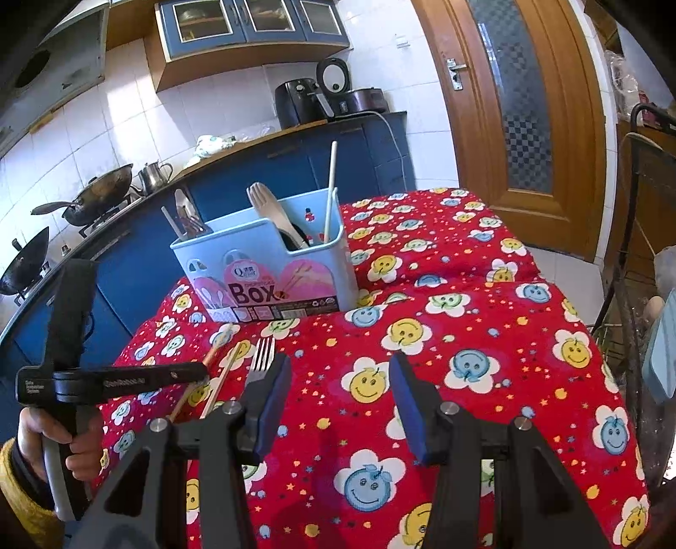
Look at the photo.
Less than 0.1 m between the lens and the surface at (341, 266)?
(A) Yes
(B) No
B

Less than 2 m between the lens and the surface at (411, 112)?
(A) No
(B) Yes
B

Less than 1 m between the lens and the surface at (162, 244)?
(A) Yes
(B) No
A

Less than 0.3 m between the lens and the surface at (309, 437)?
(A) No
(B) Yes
B

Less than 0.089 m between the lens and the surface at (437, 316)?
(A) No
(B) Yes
A

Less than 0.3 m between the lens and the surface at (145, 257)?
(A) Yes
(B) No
B

